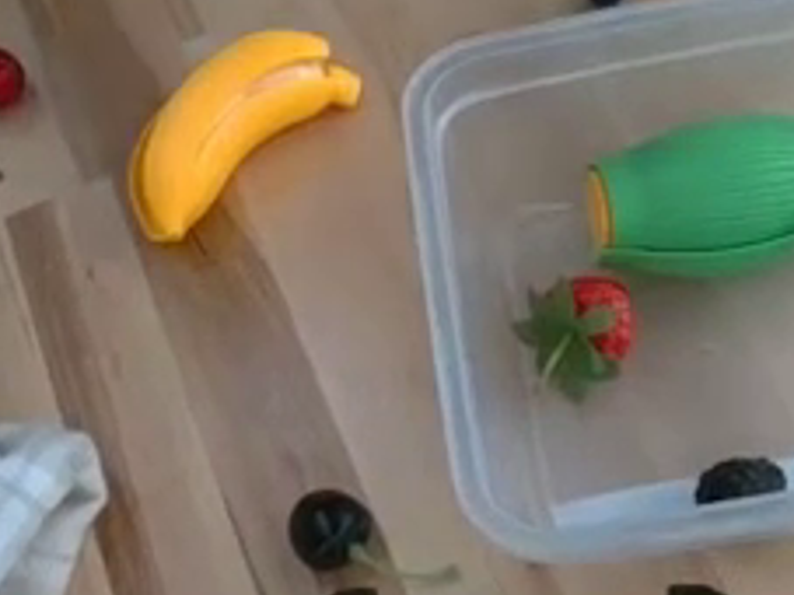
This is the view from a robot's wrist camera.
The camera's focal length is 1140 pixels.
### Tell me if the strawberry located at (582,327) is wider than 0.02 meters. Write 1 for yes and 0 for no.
1

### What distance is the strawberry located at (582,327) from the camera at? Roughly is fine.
34 centimeters

